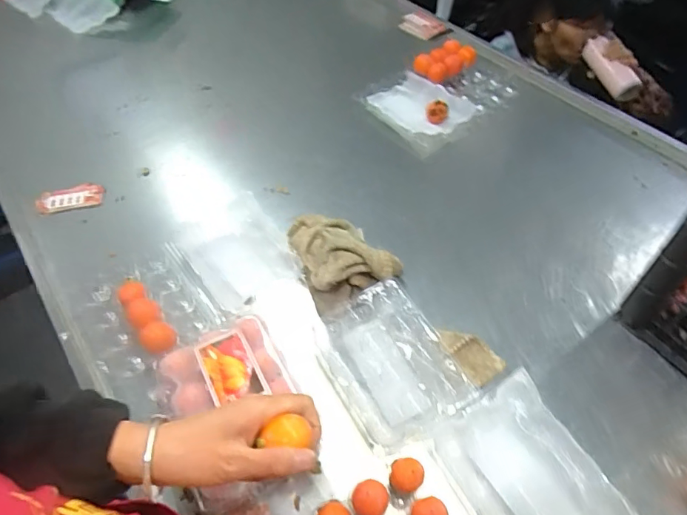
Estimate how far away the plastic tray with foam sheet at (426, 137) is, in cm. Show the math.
Opposite edges: (401, 146), (510, 82)
True size ≈ 27.9 cm
Size in the image = √((510 − 401)² + (146 − 82)²) = 126 px
Focal length ≈ 470 px
Depth = focal length × true size / size in the image = 470 × 27.9 / 126 = 104.1 cm
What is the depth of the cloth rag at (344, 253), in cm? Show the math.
Opposite edges: (297, 256), (396, 256)
True size ≈ 15.4 cm
Size in the image = 396 − 297 = 99 px
Depth = focal length × true size / size in the image = 470 × 15.4 / 99 = 73.1 cm
